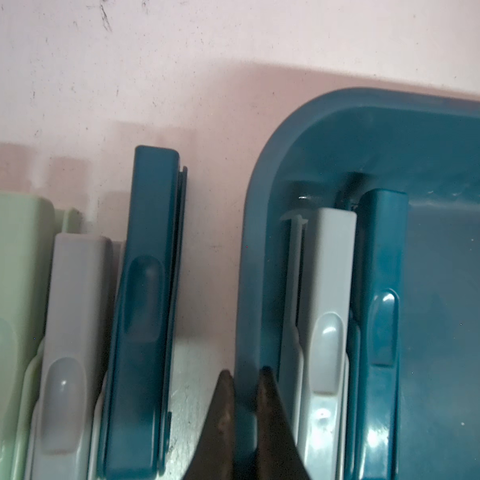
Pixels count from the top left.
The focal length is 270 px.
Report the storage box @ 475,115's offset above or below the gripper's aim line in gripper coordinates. 3.1 inches up
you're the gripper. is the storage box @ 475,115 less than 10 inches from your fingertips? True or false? True
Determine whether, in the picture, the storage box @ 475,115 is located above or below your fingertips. Above
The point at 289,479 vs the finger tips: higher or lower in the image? Lower
